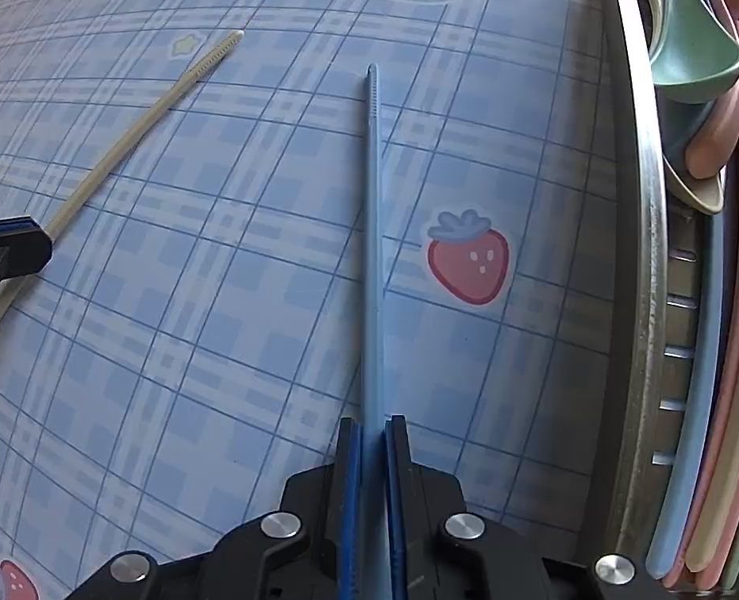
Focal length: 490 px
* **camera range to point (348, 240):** 15.1 cm
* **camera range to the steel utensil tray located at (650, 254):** 9.5 cm
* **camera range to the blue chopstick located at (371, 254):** 14.6 cm
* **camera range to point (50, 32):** 23.3 cm
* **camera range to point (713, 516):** 10.0 cm
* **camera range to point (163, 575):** 6.9 cm
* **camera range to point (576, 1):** 17.5 cm
